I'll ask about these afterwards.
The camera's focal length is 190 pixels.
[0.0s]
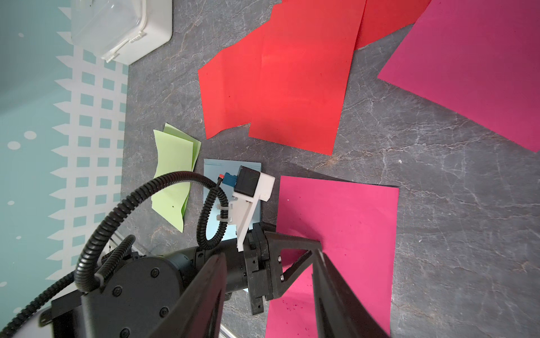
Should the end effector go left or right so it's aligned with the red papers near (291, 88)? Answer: right
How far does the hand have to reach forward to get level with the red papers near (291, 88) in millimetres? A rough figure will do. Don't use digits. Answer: two hundred fifty-four millimetres
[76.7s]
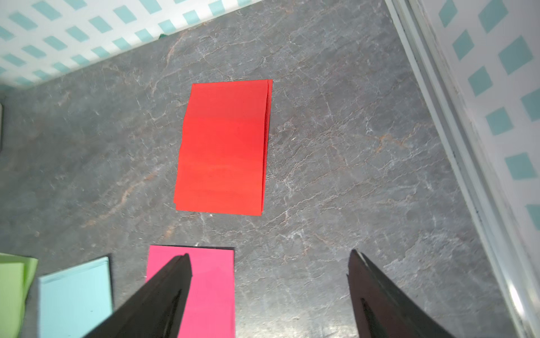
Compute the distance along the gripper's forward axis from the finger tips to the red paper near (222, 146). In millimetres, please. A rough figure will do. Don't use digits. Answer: two hundred thirty-nine millimetres
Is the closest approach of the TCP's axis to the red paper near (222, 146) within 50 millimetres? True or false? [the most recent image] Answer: false
